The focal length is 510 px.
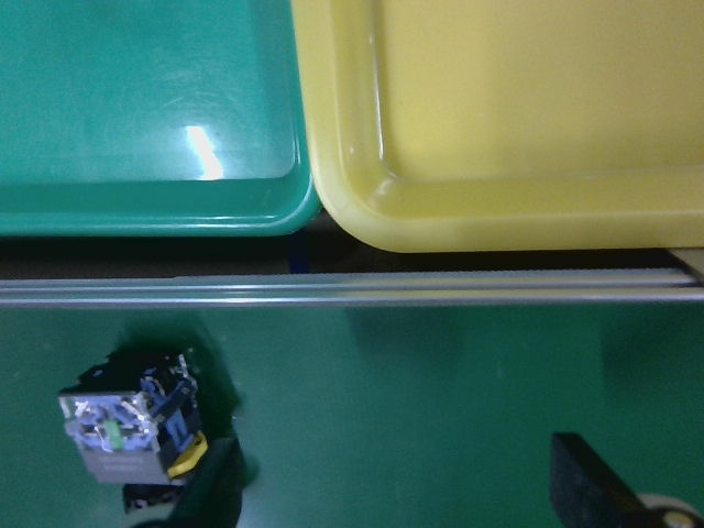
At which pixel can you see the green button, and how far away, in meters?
(114, 433), 0.202 meters

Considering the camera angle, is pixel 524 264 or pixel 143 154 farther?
pixel 143 154

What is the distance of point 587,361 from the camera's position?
0.536 ft

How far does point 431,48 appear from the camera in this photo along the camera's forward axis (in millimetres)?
204

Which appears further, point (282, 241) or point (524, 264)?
point (282, 241)

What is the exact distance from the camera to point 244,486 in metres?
0.209

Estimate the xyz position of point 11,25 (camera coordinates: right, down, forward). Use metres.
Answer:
(-0.159, -0.111, 0.235)

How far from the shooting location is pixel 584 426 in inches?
6.71

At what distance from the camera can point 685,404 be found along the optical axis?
16.1cm

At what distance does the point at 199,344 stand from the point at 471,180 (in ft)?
0.421

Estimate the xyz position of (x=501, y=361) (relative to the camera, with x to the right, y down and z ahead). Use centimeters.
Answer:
(4.8, 3.2, 16.9)

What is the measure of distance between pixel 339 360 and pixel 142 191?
0.133m

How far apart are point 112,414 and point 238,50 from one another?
158 mm

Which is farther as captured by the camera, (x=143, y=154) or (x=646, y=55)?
(x=143, y=154)

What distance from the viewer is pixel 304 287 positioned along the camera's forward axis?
186 millimetres

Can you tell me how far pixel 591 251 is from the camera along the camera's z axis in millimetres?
194

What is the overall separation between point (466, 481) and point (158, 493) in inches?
5.05

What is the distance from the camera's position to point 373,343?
0.176 metres
